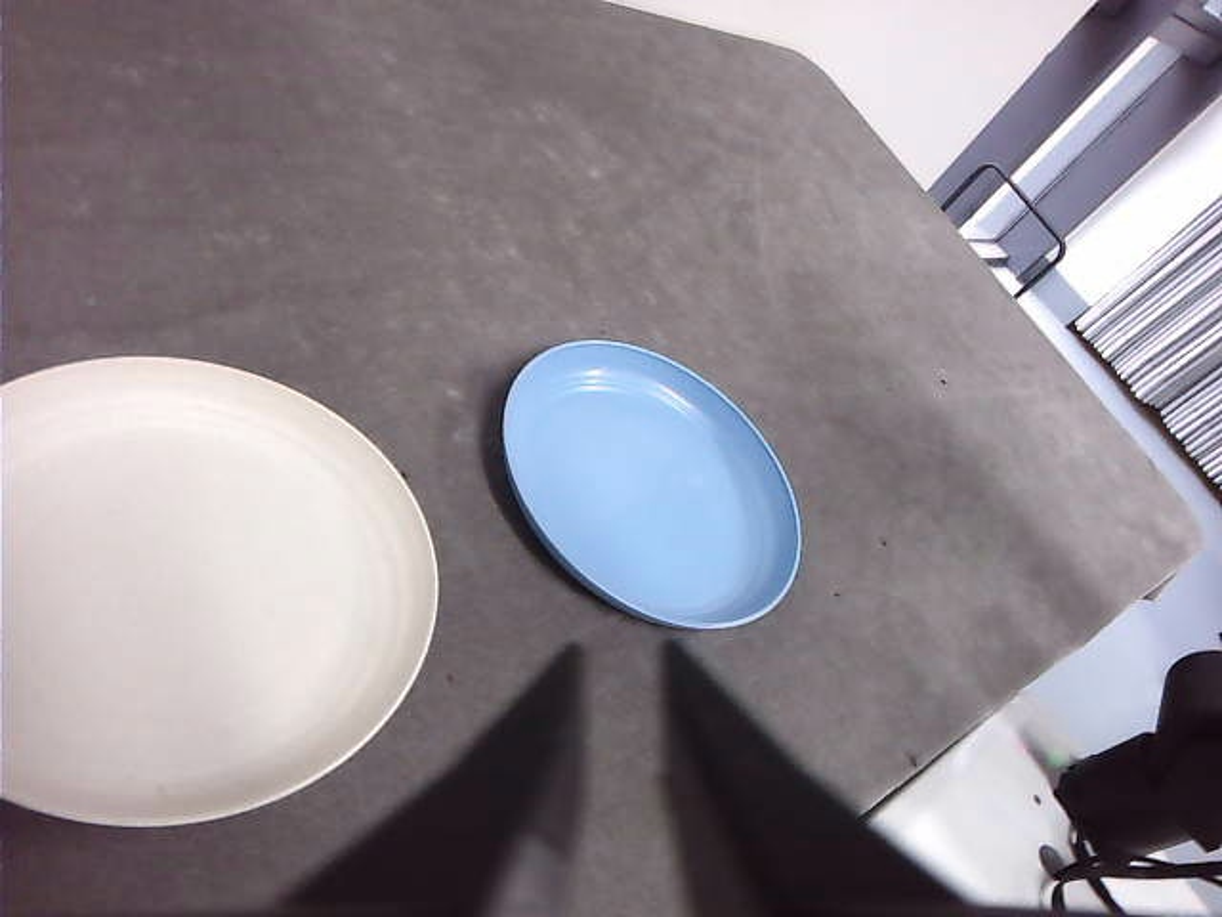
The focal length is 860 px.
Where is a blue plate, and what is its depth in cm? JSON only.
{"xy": [652, 486], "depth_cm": 52.0}
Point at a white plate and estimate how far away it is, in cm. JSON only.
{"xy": [222, 568], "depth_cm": 36.8}
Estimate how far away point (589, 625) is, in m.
0.444
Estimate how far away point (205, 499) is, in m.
0.381
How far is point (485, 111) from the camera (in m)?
0.683
